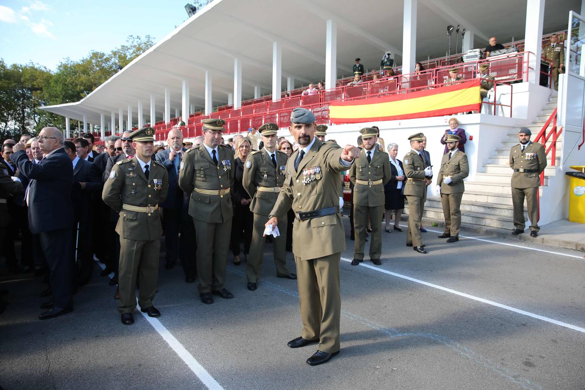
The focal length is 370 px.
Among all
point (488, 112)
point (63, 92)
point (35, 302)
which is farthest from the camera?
point (63, 92)

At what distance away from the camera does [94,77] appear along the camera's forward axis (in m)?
54.5

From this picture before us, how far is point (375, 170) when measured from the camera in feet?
19.5

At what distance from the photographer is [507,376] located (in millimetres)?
2836

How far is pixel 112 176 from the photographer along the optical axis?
3840 mm

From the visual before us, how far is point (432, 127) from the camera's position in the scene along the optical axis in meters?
10.9

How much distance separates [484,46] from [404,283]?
834 inches

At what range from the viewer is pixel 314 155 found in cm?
308

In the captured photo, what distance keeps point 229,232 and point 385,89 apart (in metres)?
11.1

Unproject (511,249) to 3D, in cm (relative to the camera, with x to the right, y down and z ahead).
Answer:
(387, 96, 659)

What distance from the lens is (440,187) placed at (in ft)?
24.5

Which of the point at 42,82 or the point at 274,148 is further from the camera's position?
the point at 42,82

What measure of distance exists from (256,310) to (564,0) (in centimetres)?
1843

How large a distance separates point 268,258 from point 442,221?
4.72 metres

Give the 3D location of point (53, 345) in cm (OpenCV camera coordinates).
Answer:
(-218, 137, 340)

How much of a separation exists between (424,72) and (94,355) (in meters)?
13.3

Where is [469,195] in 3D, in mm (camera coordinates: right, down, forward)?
(4386, 16, 9227)

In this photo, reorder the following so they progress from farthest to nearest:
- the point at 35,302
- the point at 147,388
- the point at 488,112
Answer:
the point at 488,112, the point at 35,302, the point at 147,388

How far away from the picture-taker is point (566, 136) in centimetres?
960

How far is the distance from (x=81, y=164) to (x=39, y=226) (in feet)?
4.82

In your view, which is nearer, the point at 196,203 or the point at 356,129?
the point at 196,203

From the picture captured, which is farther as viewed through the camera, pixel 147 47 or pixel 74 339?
pixel 147 47

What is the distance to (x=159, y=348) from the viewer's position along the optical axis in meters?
3.34
